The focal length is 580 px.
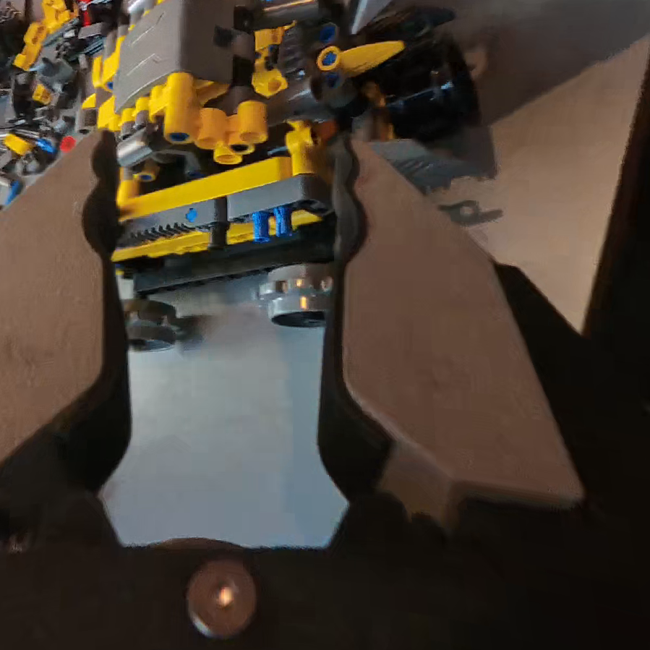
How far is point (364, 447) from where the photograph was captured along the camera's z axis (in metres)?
0.076

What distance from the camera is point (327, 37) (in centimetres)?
14.9

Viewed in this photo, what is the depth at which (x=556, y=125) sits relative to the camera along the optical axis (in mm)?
189

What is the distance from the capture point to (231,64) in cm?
13.5

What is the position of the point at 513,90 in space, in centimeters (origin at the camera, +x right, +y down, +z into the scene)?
(6.2, -8.0, 19.5)

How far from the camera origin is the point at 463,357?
0.274ft

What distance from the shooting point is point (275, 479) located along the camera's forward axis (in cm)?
22.1

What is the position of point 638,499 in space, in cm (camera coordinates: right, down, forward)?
(3.1, 1.7, 7.3)

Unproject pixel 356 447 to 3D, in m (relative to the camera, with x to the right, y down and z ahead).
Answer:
(0.003, 0.014, 0.077)

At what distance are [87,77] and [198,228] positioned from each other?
0.648 feet

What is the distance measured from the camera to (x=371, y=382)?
78 millimetres

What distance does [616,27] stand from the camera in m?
0.184

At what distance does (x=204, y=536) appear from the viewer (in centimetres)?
23.1
